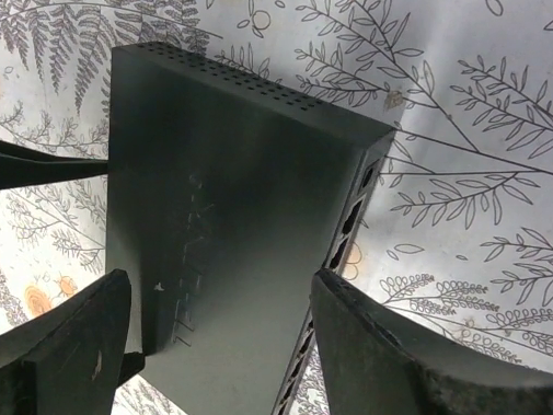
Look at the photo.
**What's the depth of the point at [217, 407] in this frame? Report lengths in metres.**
About 0.206m.

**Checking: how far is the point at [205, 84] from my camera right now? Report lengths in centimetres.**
About 14.9cm.

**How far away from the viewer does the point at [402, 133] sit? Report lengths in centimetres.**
About 15.0cm.

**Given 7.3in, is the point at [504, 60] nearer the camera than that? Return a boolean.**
True

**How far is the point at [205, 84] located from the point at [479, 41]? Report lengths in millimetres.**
About 78mm.

